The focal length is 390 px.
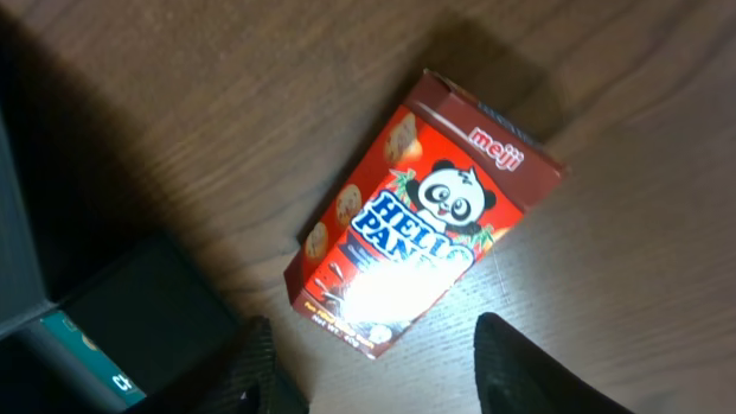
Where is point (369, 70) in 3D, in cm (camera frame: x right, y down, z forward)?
(0.1, -6.8, 19.1)

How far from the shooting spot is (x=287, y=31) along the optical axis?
18.9 cm

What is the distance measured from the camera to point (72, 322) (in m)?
0.182

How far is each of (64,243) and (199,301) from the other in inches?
3.28

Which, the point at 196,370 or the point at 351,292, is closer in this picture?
the point at 196,370

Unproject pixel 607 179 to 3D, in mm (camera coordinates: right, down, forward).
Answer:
(123, -14, 196)

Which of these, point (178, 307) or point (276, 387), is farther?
point (276, 387)

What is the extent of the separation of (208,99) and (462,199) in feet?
0.481

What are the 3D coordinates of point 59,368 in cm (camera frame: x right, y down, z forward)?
(-26.2, 13.7, 32.6)

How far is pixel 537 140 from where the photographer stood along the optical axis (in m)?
0.193

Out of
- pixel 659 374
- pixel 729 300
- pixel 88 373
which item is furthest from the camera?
pixel 88 373

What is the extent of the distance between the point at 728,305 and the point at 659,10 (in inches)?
6.67

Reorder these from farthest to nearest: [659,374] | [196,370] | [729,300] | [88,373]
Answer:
1. [88,373]
2. [659,374]
3. [729,300]
4. [196,370]

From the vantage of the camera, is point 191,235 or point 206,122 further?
point 191,235

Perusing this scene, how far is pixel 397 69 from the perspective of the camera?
18.9 centimetres

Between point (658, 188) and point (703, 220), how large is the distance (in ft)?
0.102

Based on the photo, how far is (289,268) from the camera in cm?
22.3

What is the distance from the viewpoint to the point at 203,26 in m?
0.193

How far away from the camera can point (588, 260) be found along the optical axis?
0.217 m

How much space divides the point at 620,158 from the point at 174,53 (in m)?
0.236

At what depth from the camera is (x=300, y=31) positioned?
18.8 cm

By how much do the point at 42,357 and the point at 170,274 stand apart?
18.8 centimetres

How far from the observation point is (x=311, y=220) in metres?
0.232
